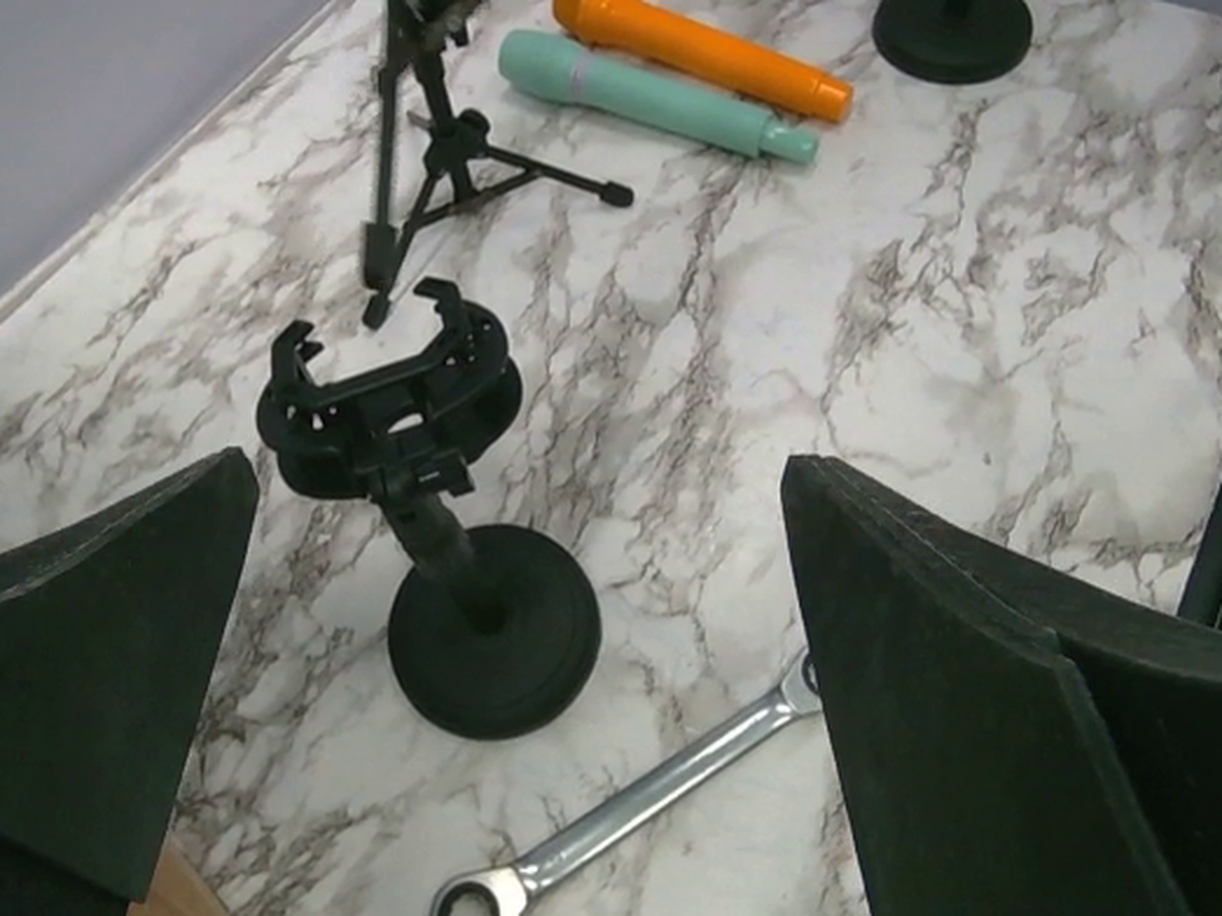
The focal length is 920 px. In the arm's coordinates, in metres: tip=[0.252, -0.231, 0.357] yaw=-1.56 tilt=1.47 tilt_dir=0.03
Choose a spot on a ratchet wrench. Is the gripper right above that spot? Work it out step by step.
Ratchet wrench: pixel (573, 840)
Spot straight below the gripper: (632, 806)
Error right in the picture ≈ -0.028 m
Error up in the picture ≈ -0.014 m
Picture right, in the arm's axes = (cos(yaw), sin(yaw)) = (cos(-1.56), sin(-1.56)) = (0.011, -1.000)
Picture up, in the arm's axes = (-sin(yaw), cos(yaw)) = (1.000, 0.011)
Move = error right * picture right + error up * picture up = -0.028 * (0.011, -1.000) + (-0.014) * (1.000, 0.011) = (-0.014, 0.028) m
Goal = tip + move = (0.252, -0.231) + (-0.014, 0.028) = (0.238, -0.203) m
Distance to move = sqrt((-0.014)^2 + 0.028^2) = 0.031 m
Lined up (within 0.02 m)? 0.031 >= 0.02, so no
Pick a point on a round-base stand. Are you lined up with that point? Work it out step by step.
Round-base stand: pixel (496, 683)
Spot straight below the gripper: (632, 806)
Error right in the picture ≈ -0.064 m
Error up in the picture ≈ 0.056 m
Picture right, in the arm's axes = (cos(yaw), sin(yaw)) = (cos(-1.56), sin(-1.56)) = (0.011, -1.000)
Picture up, in the arm's axes = (-sin(yaw), cos(yaw)) = (1.000, 0.011)
Move = error right * picture right + error up * picture up = -0.064 * (0.011, -1.000) + 0.056 * (1.000, 0.011) = (0.055, 0.065) m
Goal = tip + move = (0.252, -0.231) + (0.055, 0.065) = (0.307, -0.166) m
Distance to move = sqrt(0.055^2 + 0.065^2) = 0.085 m
Lined up (within 0.02 m)? 0.085 >= 0.02, so no
